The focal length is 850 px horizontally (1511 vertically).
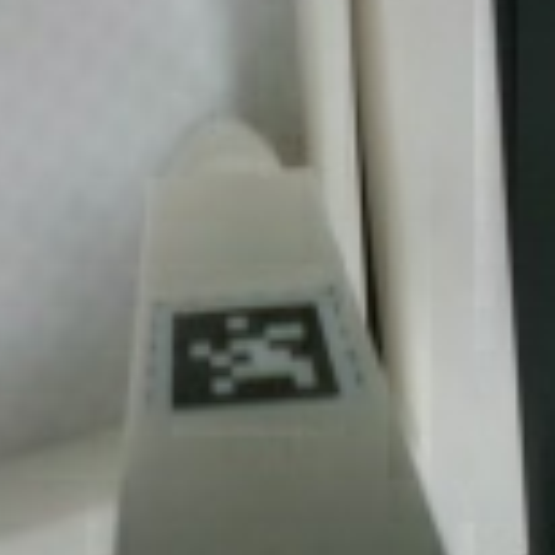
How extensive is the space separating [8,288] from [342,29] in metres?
0.078

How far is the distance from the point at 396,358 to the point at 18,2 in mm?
87

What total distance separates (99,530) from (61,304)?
0.100ft

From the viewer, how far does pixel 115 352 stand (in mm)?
188

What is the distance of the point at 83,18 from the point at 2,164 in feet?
0.081

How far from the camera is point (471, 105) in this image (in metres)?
0.165

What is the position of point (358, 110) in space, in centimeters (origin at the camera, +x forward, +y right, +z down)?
(16.9, 1.6, -1.8)

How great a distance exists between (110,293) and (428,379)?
6.9 centimetres

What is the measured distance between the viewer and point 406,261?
16.8 centimetres

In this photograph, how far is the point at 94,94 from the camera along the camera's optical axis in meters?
0.179

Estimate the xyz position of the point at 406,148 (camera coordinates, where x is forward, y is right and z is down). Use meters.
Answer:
(0.165, 0.025, -0.014)

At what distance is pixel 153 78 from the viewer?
0.593 ft

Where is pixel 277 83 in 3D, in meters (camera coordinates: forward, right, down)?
(0.186, 0.000, -0.024)

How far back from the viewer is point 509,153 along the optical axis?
195 millimetres

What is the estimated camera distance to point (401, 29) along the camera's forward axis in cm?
16.2

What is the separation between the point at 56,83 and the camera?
0.177 meters

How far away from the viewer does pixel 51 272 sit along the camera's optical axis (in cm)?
18.3

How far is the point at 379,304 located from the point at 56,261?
0.228ft
